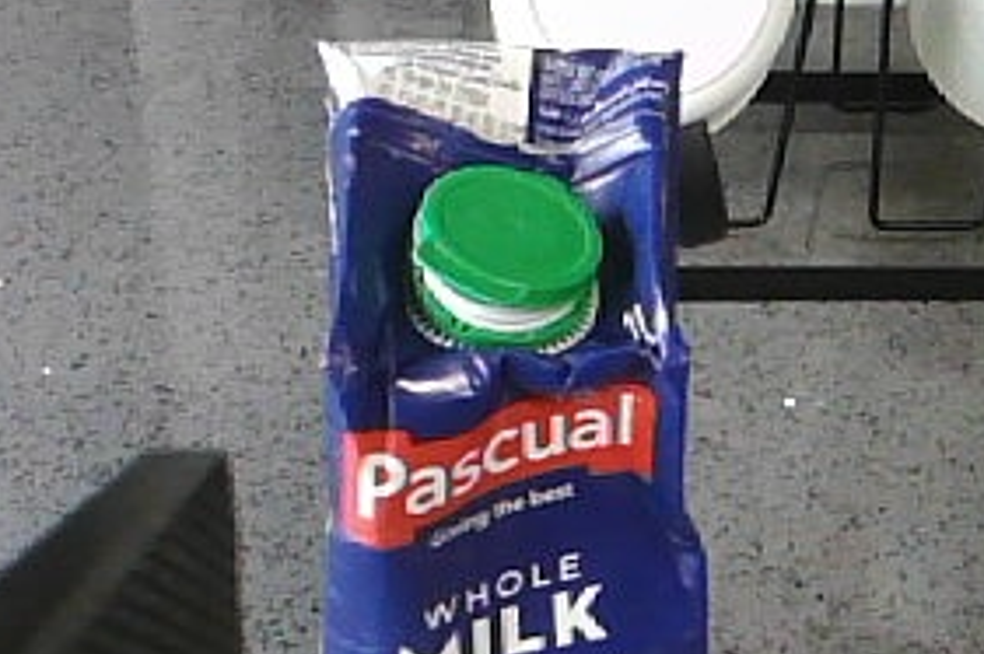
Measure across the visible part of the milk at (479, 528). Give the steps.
Real size ≈ 6.0 cm
Edge pixels: (329, 527), (693, 531)
Apparent size = √((693 − 329)² + (531 − 527)²) = 364 px
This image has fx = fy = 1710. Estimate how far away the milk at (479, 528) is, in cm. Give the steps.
Depth = focal length × real size / apparent size = 1710 × 6.0 / 364 = 28.2 cm
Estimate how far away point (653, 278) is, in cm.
27.4
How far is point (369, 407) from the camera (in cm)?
26.1
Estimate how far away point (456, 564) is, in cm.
27.6
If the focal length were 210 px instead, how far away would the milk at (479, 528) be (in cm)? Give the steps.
Depth = focal length × real size / apparent size = 210 × 6.0 / 364 = 3.5 cm
